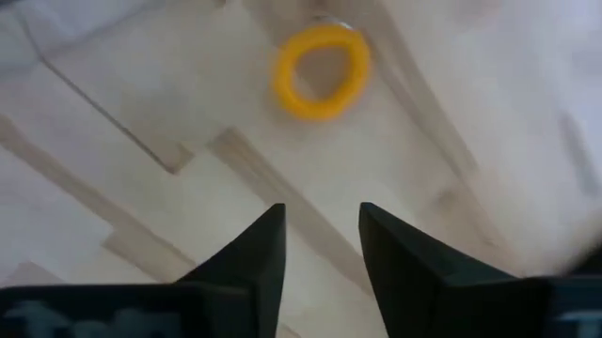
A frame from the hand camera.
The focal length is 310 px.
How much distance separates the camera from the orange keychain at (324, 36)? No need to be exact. In camera coordinates, the orange keychain has a depth of 6 inches.
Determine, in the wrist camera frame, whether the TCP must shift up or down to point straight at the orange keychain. In image space, the end effector points at the orange keychain after moving up.
